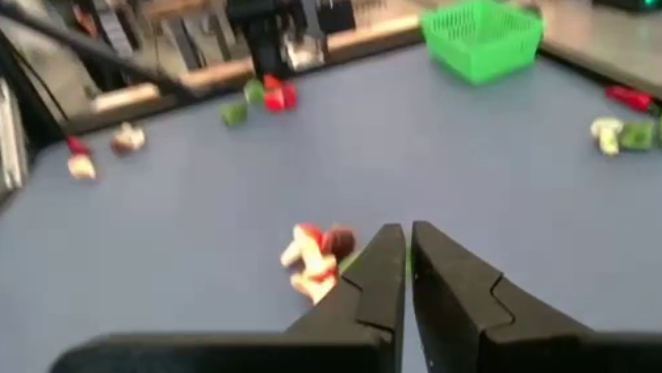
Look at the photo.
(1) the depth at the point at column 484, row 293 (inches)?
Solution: 2.6 inches.
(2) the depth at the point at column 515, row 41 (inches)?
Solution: 19.6 inches.
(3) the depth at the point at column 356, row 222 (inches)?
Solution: 14.1 inches.
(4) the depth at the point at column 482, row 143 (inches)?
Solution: 16.2 inches.
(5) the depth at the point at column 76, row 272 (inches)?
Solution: 15.4 inches.
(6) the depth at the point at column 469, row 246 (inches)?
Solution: 12.1 inches.
